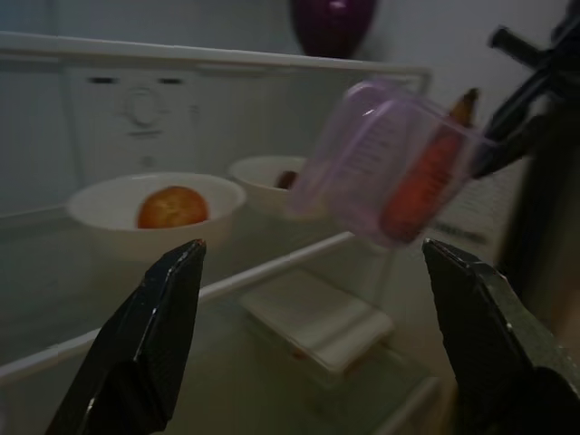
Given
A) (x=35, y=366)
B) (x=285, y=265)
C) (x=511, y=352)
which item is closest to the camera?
(x=511, y=352)

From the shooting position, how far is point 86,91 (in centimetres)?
39.1

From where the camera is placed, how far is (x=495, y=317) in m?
0.072

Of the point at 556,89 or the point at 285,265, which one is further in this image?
the point at 285,265

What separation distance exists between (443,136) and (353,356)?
335 mm

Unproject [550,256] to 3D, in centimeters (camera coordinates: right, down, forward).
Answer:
(28.2, 4.1, 38.9)

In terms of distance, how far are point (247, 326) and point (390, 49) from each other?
44.6 centimetres

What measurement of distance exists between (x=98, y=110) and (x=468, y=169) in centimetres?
38.5

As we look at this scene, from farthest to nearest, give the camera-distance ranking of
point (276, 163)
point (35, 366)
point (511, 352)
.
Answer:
point (276, 163) → point (35, 366) → point (511, 352)

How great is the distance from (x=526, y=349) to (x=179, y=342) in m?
0.070

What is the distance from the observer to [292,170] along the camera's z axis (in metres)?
0.461

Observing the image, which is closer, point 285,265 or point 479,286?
point 479,286

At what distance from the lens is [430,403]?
0.524 meters

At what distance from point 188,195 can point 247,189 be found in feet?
0.312

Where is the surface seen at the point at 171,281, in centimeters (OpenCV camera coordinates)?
(-2.6, 1.4, 8.0)

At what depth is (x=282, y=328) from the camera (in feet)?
1.679

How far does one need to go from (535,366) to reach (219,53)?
26.2 cm

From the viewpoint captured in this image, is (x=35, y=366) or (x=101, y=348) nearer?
(x=101, y=348)

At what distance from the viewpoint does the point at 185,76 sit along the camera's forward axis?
45.7cm

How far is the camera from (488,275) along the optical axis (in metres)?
0.080

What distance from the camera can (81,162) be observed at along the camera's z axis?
417mm

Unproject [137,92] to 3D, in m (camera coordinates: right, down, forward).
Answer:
(-0.181, -0.149, 0.425)

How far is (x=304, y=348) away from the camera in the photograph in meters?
0.483
